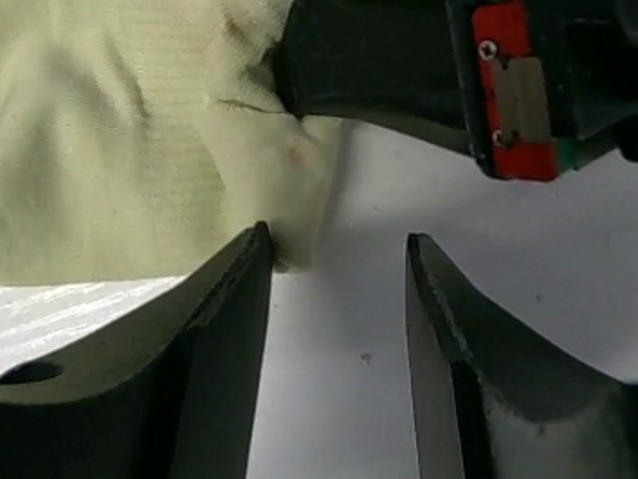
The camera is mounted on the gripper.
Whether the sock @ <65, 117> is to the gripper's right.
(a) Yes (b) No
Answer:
(b)
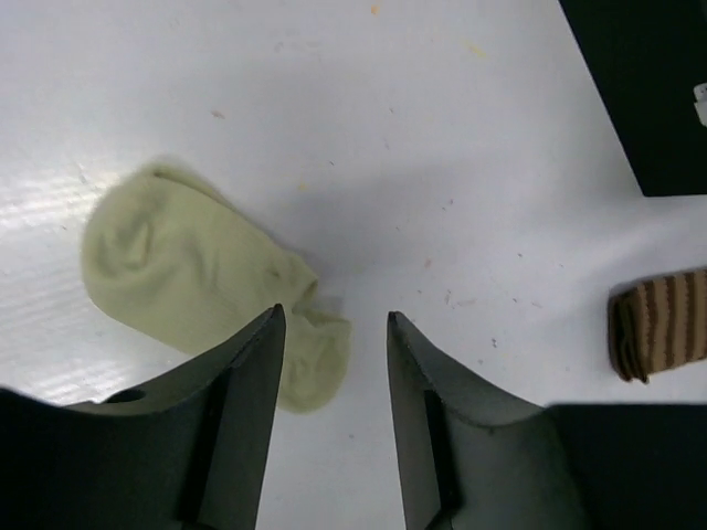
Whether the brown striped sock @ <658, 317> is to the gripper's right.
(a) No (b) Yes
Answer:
(b)
